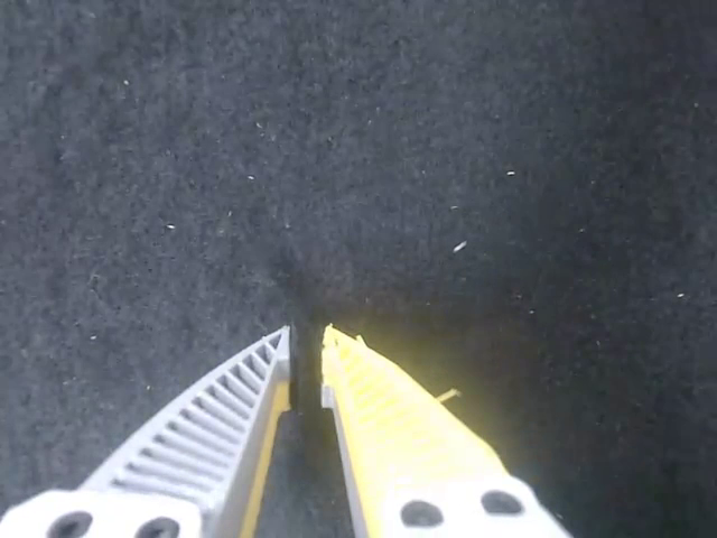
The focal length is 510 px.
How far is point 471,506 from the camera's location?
7.3cm

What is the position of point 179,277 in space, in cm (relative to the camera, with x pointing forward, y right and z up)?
(13.6, -4.4, -0.4)

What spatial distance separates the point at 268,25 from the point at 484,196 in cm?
7.6

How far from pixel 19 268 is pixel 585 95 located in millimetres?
159

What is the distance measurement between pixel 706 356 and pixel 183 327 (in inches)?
5.38

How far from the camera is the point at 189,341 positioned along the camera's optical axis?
13.5 cm

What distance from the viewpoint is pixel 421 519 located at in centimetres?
7.3

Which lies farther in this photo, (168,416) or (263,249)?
(263,249)

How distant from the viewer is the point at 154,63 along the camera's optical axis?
14.1 cm

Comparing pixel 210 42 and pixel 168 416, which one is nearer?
pixel 168 416

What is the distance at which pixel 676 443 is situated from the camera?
0.131 metres

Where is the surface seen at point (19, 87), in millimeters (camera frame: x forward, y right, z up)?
(141, -90, 48)

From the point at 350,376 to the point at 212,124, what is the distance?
79 millimetres

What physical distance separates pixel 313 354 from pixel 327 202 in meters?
0.041

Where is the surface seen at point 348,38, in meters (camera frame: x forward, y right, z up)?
(0.140, 0.001, 0.061)

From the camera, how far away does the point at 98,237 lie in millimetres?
137

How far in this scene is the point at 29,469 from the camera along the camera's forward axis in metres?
0.133

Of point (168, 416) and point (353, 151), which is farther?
point (353, 151)

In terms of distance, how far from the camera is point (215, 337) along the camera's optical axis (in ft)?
0.443

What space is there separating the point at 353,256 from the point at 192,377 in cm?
5.3

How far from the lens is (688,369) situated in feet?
0.432
